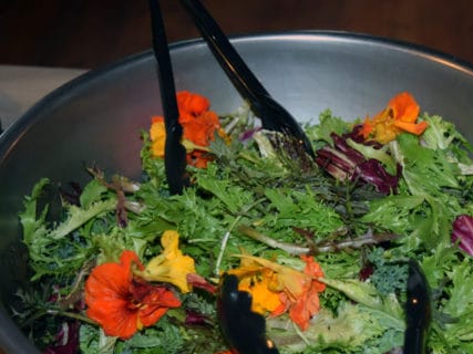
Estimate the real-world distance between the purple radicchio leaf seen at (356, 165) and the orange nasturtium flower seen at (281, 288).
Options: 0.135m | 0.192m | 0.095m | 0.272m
0.135m
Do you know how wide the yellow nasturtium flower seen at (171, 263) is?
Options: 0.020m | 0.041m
0.041m
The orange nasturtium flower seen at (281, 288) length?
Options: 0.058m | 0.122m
0.058m
